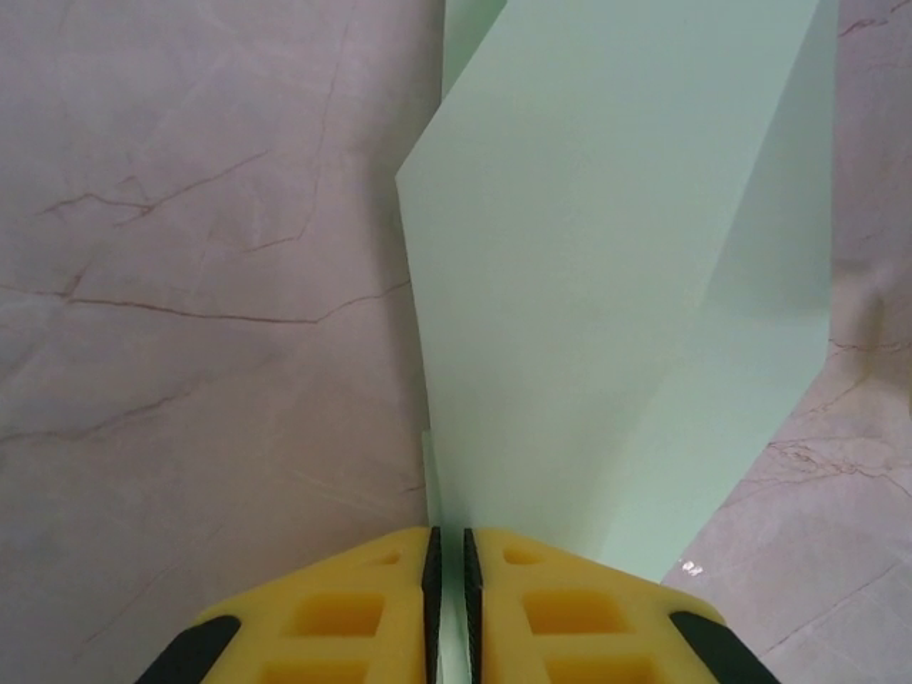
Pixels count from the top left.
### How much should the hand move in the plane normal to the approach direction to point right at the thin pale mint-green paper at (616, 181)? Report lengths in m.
Right: 0.029 m and up: 0.055 m

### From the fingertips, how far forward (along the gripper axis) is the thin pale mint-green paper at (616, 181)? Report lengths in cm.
3.3 cm

